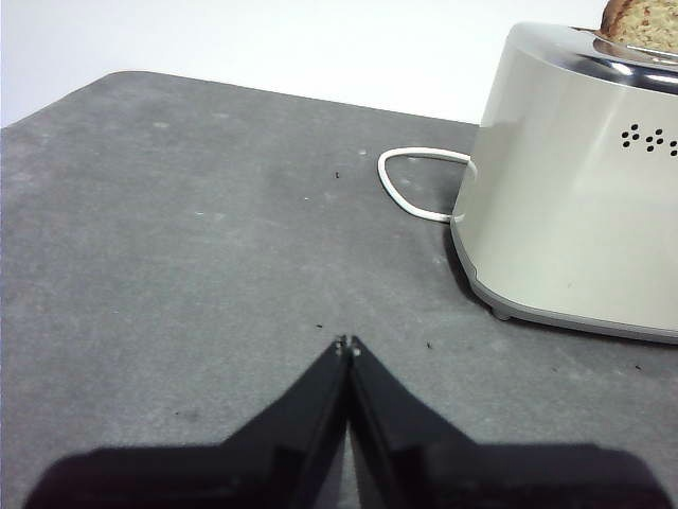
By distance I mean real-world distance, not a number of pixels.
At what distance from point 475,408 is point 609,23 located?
27.5 cm

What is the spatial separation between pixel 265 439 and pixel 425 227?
1.273 ft

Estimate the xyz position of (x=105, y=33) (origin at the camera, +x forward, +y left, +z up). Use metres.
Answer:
(0.706, 0.353, 0.324)

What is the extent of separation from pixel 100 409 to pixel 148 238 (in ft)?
0.524

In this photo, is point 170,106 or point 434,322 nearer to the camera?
point 434,322

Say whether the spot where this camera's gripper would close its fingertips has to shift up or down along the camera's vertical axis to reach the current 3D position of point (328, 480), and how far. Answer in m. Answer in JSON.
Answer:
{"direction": "down", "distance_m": 0.019}

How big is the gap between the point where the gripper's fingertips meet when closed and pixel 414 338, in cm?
19.6

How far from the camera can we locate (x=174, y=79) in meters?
0.728

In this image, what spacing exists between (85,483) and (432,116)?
0.786 m

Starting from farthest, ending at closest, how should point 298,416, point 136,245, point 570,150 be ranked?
point 136,245, point 570,150, point 298,416

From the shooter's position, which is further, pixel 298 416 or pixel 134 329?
pixel 134 329

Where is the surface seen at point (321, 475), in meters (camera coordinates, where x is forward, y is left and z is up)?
(0.089, 0.005, -0.041)

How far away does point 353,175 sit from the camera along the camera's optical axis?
20.83 inches

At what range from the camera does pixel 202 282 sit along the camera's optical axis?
336 mm

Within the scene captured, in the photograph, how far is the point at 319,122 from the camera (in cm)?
66.1

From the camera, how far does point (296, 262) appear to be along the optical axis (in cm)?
37.5

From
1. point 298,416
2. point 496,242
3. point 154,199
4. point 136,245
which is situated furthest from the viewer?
point 154,199

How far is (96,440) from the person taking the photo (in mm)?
229

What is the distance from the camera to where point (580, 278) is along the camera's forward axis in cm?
31.1

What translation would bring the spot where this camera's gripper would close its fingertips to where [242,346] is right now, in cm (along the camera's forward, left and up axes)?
(16.0, 6.4, -2.9)

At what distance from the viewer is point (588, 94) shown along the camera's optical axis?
0.845 ft

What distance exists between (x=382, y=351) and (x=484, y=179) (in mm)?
145

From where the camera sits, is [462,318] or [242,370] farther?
[462,318]

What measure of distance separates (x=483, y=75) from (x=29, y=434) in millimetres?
730

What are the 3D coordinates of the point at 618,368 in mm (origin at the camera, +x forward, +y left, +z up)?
(327, -183, -77)

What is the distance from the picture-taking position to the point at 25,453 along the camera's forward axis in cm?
21.8

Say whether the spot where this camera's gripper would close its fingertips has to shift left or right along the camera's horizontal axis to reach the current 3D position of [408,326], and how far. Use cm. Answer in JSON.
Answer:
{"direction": "right", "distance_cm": 4.2}
